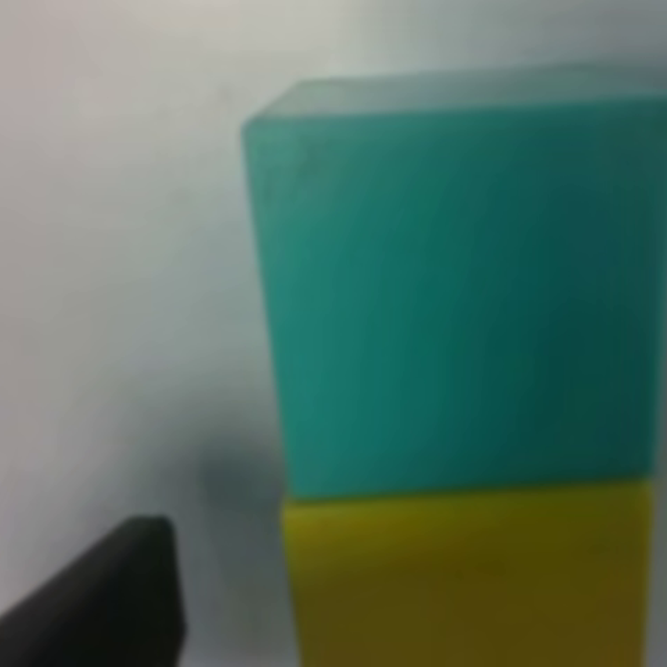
distance gripper fingertips→the loose yellow block at [467, 575] in cm?
2.0 cm.
Before grasping the teal block at [460, 278], what lateral and vertical alignment move is needed?
[a] right by 0.0 cm, down by 4.7 cm
[b] right by 0.0 cm, up by 4.7 cm
[b] right by 0.0 cm, up by 4.7 cm
If I'm looking through this camera, how far away is the teal block at [460, 278]?
[a] 8.7 cm
[b] 5.4 cm
[a] 8.7 cm
